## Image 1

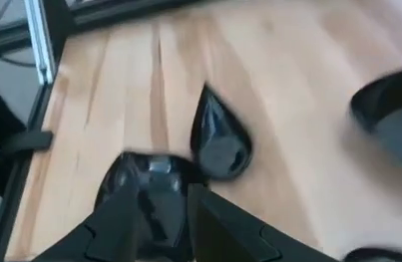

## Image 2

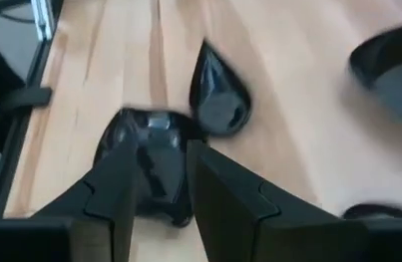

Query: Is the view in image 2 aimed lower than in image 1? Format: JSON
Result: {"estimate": "yes"}
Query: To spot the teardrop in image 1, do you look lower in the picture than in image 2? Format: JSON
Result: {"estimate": "yes"}
